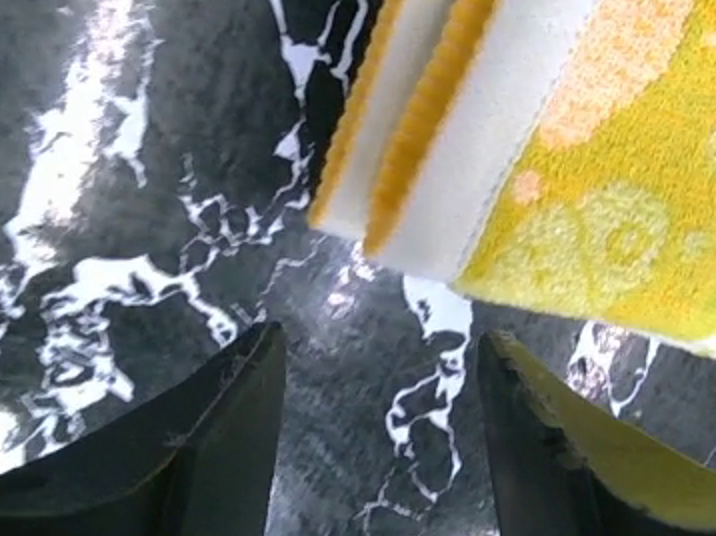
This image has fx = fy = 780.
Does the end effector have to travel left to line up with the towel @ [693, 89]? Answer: No
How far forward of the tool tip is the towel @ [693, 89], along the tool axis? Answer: About 5.2 cm
